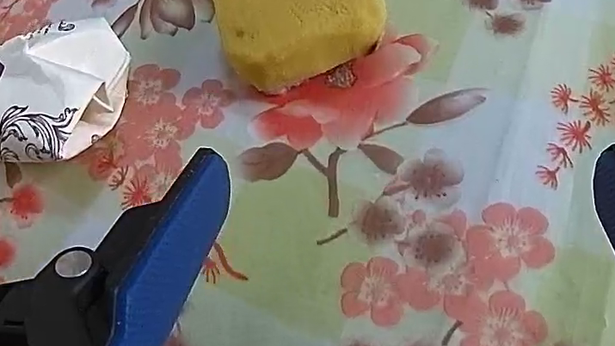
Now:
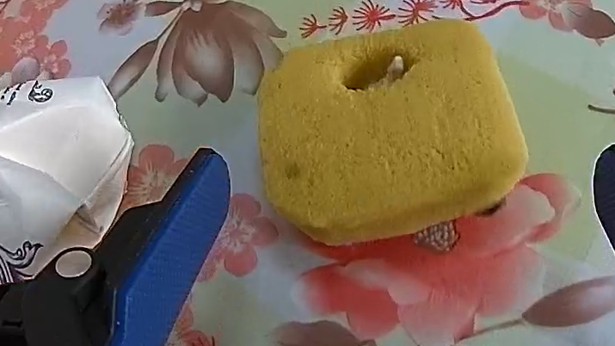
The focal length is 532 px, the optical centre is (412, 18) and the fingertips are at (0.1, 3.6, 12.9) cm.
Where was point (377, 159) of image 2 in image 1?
[291, 16]
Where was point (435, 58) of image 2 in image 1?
out of view
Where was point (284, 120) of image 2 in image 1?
[231, 8]
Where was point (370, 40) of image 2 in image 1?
out of view
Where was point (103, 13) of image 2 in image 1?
out of view
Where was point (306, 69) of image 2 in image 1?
out of view
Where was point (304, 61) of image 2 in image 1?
out of view
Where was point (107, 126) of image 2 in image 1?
[114, 44]
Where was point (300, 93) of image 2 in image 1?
out of view
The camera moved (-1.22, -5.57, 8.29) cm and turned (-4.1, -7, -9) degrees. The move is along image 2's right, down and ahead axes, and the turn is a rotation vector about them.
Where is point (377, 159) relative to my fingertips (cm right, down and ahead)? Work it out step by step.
Match in image 1: (291, 16)
Lens distortion: small
Without the rotation = (291, 16) rotated by (4.1, 7, 9) degrees = (362, -35)
Parallax in y = -35 - 159 = -194 px
Pixels from centre = -35 - 18 = -53 px
Depth = (focal length * move down - pixels from centre * move ahead) / parallax = (532 * (-5.57) - (-53) * 8.29) / (-194) = (-2963.24 - (-439.37)) / (-194) = -2523.87 / (-194) = 13.0 cm
Right of the camera = (x - centre x) * depth / focal length = (377 - 412) * 13.0 / 532 = -0.9 cm
Down from the camera = (y - centre y) * depth / focal length = (159 - 18) * 13.0 / 532 = 3.4 cm
Offset = (right, down, depth) - fingertips = (-0.9, 3.4, 13.0) - (0.1, 3.6, 12.9) = (-1.0, -0.2, 0.1) cm
Would the fingertips close on that exact spot? yes
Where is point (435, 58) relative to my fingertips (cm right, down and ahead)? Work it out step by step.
Match in image 1: out of view, so can't triangulate
Depth ≈ 14.4 cm
Right of the camera = (x - centre x) * depth / focal length = (435 - 412) * 14.4 / 532 = 0.6 cm
Down from the camera = (y - centre y) * depth / focal length = (58 - 18) * 14.4 / 532 = 1.1 cm
Offset = (right, down, depth) - fingertips = (0.6, 1.1, 14.4) - (0.1, 3.6, 12.9) = (0.5, -2.5, 1.5) cm
Would the fingertips close on that exact spot? no
